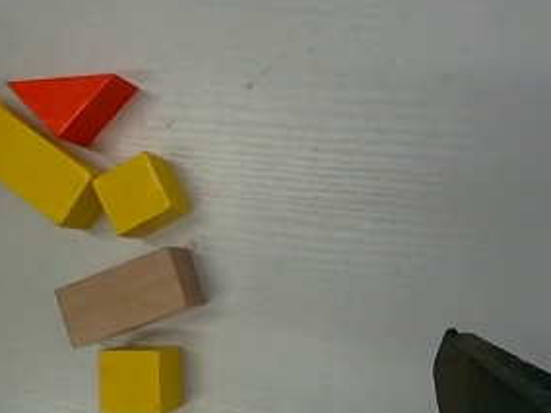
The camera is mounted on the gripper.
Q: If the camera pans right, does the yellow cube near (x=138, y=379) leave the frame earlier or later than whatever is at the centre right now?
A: Earlier
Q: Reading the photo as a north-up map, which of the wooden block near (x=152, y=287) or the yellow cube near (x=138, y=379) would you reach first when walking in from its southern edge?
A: The yellow cube
